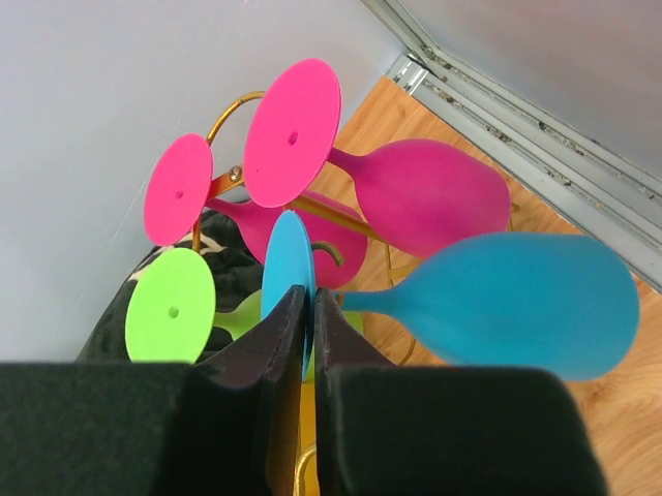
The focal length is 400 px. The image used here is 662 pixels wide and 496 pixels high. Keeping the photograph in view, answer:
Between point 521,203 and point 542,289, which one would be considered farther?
point 521,203

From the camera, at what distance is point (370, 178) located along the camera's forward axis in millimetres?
242

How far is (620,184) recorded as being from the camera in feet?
1.36

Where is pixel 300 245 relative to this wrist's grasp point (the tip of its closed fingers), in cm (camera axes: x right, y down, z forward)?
(-0.4, -2.0, 0.8)

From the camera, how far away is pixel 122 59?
475 mm

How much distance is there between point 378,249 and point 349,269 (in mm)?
229

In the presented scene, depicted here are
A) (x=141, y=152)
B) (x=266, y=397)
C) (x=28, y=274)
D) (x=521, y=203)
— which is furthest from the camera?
(x=28, y=274)

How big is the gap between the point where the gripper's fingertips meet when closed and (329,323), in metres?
0.05

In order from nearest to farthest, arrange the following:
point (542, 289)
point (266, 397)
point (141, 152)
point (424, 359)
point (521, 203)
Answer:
point (266, 397), point (542, 289), point (521, 203), point (424, 359), point (141, 152)

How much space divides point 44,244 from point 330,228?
1.617 feet

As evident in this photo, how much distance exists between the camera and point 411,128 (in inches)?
22.69

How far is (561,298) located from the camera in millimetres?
169

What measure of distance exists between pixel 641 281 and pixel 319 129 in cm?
35.0

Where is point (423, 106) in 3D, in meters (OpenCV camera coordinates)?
(0.136, -0.197, 0.571)

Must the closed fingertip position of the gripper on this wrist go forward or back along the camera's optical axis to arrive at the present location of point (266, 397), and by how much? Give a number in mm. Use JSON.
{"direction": "back", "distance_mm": 89}

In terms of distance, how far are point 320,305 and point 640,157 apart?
1.354 ft

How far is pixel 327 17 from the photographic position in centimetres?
55.0

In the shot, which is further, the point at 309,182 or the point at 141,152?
the point at 141,152

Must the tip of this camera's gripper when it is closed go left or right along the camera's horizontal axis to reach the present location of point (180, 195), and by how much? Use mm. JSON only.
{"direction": "left", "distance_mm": 89}

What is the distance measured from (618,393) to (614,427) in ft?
0.10

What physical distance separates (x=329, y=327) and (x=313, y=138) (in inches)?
4.28

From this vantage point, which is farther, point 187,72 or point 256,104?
point 256,104

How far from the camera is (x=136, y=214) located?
0.62m

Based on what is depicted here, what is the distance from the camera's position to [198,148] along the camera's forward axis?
0.25 meters

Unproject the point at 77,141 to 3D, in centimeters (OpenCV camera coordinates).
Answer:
(-32.3, -13.4, 51.3)

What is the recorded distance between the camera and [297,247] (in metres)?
0.16

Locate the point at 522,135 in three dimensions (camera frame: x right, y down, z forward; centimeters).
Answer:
(24.1, -13.6, 49.5)
